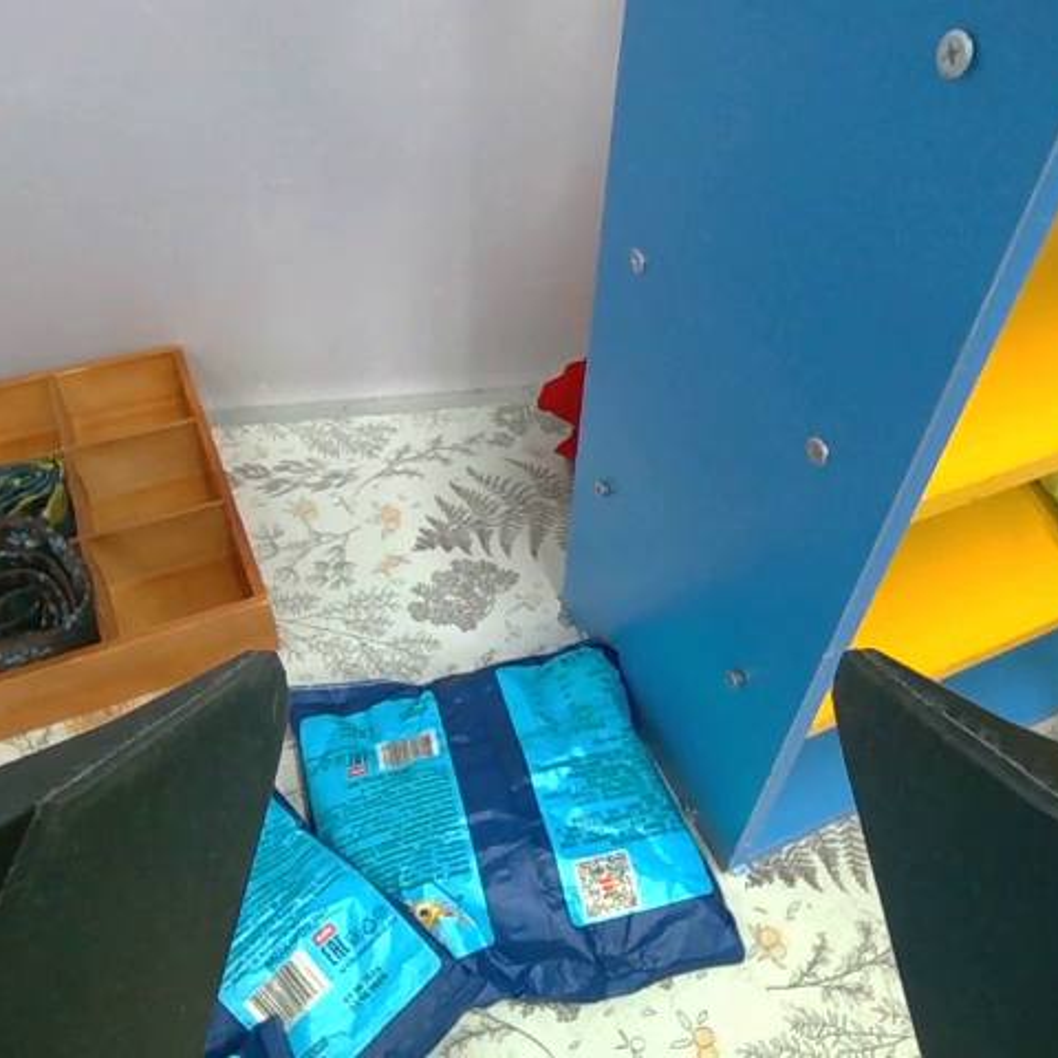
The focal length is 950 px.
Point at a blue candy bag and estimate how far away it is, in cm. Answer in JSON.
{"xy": [494, 805], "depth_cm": 46.6}
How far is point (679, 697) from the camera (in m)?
0.48
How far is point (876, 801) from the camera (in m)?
0.13
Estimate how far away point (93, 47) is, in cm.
53.3
